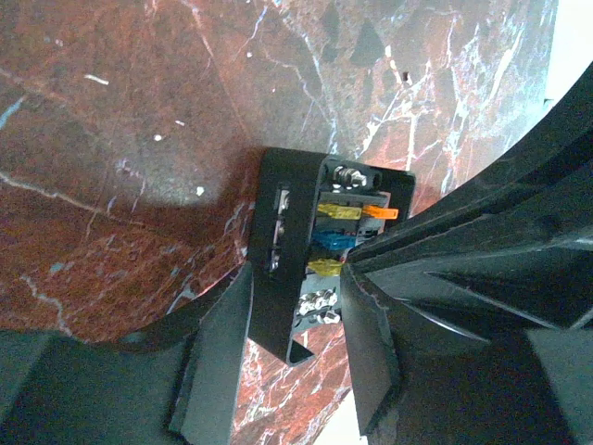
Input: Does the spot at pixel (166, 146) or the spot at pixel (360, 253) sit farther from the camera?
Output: the spot at pixel (360, 253)
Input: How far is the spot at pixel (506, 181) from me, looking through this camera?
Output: 122 millimeters
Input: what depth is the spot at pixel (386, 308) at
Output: 95 millimeters
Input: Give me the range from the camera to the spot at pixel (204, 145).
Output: 131 millimeters
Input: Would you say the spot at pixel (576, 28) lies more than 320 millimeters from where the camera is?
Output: yes
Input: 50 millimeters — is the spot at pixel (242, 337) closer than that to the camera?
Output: no
